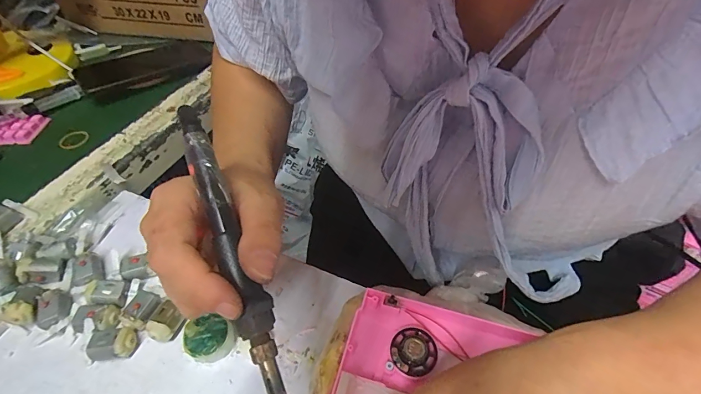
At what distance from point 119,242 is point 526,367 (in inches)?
13.09

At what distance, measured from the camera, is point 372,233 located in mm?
385

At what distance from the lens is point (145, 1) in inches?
21.46

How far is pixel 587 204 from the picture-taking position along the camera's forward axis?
8.64 inches

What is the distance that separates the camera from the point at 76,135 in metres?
0.429

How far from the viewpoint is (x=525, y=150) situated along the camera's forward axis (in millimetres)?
213

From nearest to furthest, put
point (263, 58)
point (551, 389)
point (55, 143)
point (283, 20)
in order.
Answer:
point (551, 389) < point (283, 20) < point (263, 58) < point (55, 143)

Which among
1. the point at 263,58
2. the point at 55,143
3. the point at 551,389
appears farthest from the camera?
the point at 55,143

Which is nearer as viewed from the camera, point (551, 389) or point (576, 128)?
point (551, 389)

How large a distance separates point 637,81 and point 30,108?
0.590m

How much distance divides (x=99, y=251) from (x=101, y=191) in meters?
0.073

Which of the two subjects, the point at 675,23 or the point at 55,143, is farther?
the point at 55,143

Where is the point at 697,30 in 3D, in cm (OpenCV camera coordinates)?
(14.4, -6.9, 15.2)

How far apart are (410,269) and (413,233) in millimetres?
76

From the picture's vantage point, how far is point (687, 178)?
204mm

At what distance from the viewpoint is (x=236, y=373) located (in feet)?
0.839

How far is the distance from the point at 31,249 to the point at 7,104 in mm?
258

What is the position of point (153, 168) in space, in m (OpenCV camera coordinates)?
(-0.223, -0.032, 0.416)

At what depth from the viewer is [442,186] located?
0.246 m

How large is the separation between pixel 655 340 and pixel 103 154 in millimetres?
474

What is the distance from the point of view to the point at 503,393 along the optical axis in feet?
0.485

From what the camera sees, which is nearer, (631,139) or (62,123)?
(631,139)

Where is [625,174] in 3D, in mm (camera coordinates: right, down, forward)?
(145, -12, 193)
